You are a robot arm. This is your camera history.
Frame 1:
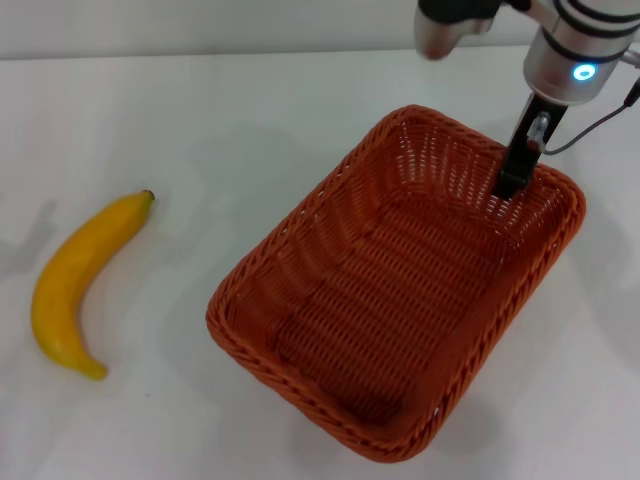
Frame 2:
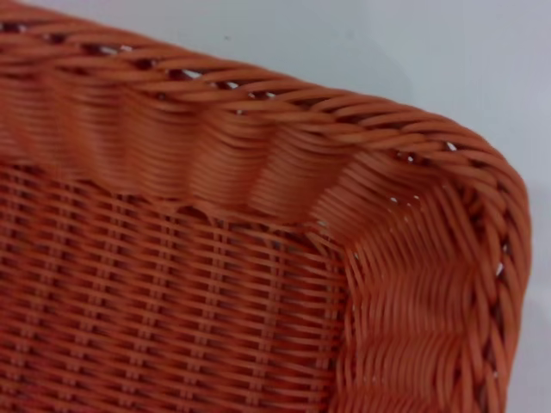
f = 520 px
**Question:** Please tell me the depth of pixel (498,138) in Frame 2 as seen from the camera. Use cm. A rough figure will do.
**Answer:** That's 26 centimetres.

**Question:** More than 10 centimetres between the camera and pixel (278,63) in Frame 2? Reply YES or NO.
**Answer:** YES

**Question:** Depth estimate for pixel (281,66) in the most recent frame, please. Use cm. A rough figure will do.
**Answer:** Pixel (281,66) in the most recent frame sits about 24 centimetres away.

